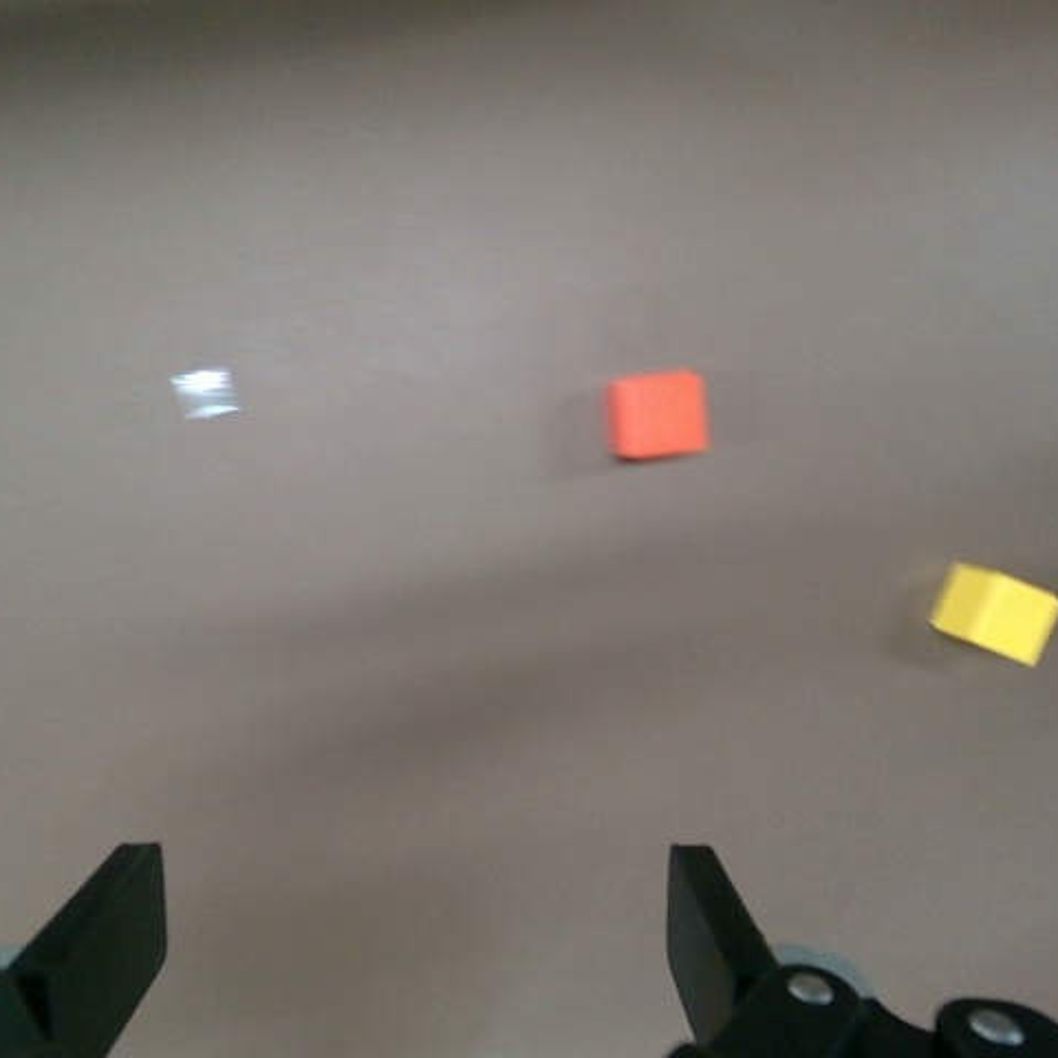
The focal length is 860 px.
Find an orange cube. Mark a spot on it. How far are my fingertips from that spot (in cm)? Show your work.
Where the fingertips would meet: pixel (420, 862), depth ≈ 16.4 cm
Orange cube: pixel (655, 408), depth ≈ 53.8 cm
Forward = object depth − fingertip depth = 53.8 − 16.4 = 37.4 cm
Right of the fingertips ≈ 12.4 cm
Down from the fingertips ≈ -14.4 cm
Distance = √(forward² + right² + down²) = √(37.4² + 12.4² + (-14.4)²) = 42.0 cm
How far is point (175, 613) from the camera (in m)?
0.576
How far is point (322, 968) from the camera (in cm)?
61.2
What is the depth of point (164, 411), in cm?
55.9
